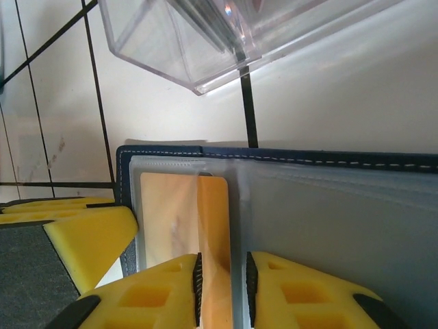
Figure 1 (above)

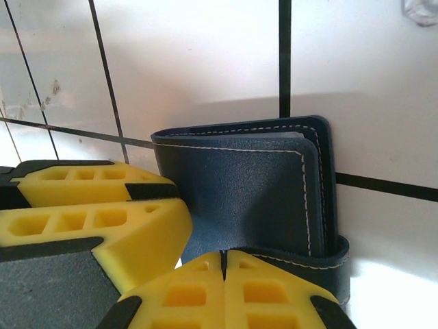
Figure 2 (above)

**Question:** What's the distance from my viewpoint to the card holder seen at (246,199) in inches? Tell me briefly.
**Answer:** 3.6 in from the camera.

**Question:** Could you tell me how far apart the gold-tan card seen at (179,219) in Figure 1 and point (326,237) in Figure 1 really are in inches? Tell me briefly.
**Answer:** Best guess: 2.4 in.

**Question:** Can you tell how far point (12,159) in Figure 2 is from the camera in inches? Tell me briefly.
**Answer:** It's 11.9 in away.

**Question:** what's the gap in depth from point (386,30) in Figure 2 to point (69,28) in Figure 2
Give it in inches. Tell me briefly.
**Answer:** I'd say 3.2 in.

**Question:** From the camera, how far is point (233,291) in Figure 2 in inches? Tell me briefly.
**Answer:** I'd say 2.6 in.

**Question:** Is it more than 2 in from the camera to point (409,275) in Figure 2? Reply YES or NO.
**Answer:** YES.

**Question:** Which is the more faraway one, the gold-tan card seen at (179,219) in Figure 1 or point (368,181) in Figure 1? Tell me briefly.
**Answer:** The gold-tan card seen at (179,219) in Figure 1 is further.

